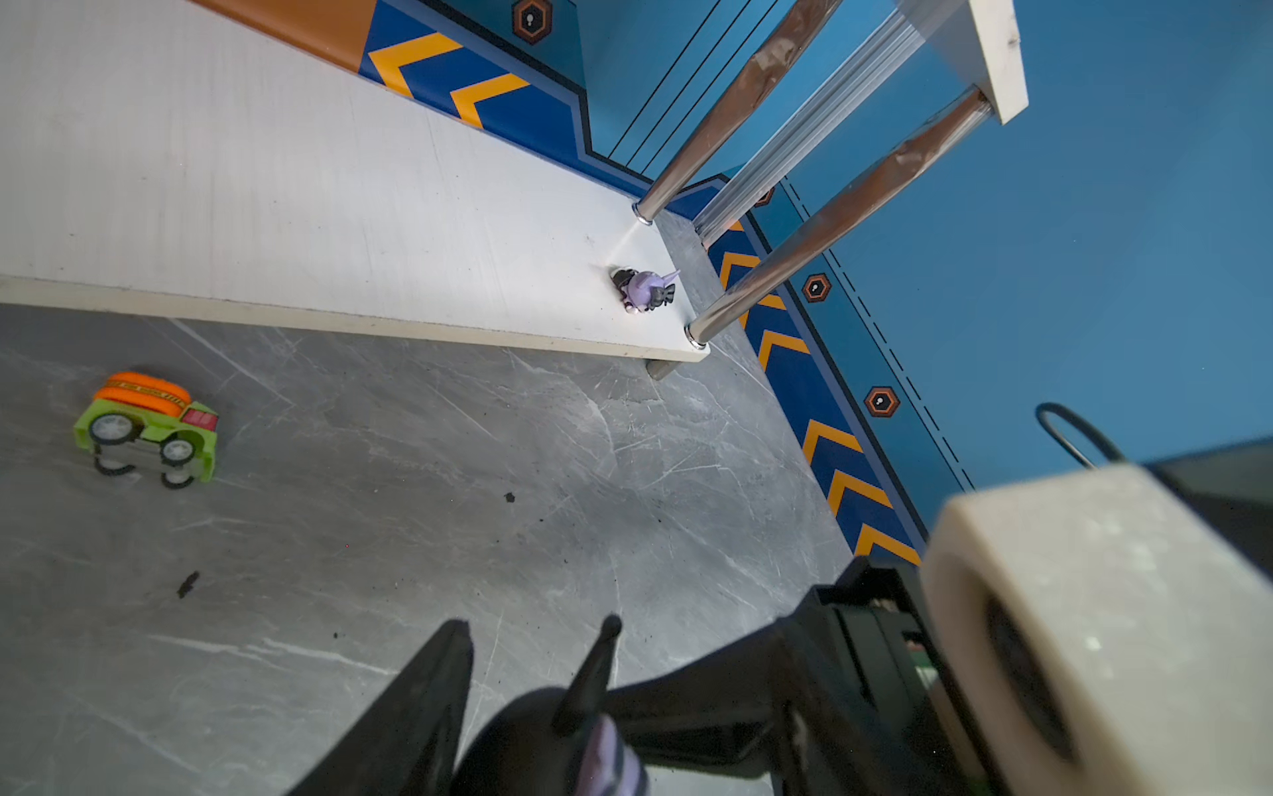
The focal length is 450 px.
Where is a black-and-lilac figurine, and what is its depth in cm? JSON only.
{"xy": [647, 291], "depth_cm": 38.8}
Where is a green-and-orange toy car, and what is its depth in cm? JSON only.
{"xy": [143, 424], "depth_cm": 19.5}
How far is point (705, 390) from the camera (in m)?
0.561
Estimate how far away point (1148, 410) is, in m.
0.498
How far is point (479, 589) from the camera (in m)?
0.279
